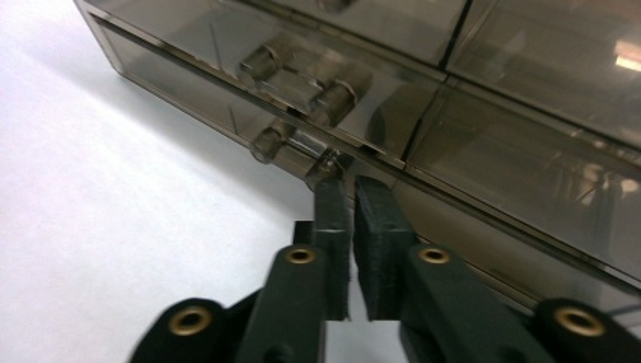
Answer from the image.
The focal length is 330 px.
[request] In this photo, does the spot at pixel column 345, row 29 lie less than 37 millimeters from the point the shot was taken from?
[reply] no
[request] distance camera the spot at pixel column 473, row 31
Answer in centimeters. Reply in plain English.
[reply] The distance between the lens and the spot at pixel column 473, row 31 is 6.2 centimeters.
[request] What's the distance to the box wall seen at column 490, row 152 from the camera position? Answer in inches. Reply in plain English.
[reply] From where the picture was taken, the box wall seen at column 490, row 152 is about 3.1 inches away.
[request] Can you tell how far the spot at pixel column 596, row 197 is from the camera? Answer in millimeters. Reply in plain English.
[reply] In camera coordinates, the spot at pixel column 596, row 197 has a depth of 73 millimeters.
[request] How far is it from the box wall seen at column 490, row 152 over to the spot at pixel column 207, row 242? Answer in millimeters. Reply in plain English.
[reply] The real-world distance between the box wall seen at column 490, row 152 and the spot at pixel column 207, row 242 is approximately 99 millimeters.
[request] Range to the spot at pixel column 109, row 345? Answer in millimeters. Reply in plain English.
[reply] The spot at pixel column 109, row 345 lies at roughly 104 millimeters from the camera.
